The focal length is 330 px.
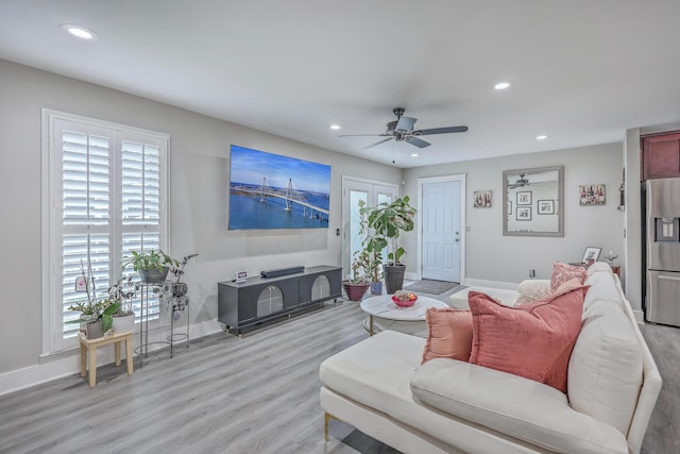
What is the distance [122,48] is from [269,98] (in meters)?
1.26

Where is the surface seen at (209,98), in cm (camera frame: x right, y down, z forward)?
(-129, -128, 325)

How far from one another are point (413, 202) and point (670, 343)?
4.49m

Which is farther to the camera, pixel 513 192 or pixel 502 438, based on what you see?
pixel 513 192

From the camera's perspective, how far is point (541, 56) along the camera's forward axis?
2.40 metres

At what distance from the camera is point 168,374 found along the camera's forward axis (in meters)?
2.81

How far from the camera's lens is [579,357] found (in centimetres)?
133

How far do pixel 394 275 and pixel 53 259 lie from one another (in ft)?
14.1

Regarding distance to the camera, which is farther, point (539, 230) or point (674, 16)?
point (539, 230)

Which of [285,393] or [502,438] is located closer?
[502,438]

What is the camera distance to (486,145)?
16.9 feet

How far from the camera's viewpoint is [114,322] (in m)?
2.78

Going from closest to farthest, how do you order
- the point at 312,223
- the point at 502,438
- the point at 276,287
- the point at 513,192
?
1. the point at 502,438
2. the point at 276,287
3. the point at 312,223
4. the point at 513,192

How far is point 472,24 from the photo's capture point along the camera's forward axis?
6.63 ft

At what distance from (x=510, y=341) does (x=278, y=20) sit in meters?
2.17

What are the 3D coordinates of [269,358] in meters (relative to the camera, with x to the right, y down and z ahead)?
(-0.67, 1.25, 3.11)

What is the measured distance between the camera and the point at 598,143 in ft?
16.5

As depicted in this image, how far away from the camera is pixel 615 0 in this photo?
5.86 feet

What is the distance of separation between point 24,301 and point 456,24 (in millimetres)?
3732

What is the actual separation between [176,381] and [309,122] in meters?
3.02

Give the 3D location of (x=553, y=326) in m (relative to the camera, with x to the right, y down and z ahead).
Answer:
(0.94, 0.44, 1.44)

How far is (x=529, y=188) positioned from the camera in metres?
5.75

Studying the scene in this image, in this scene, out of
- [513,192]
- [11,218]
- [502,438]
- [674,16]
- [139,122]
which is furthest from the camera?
[513,192]
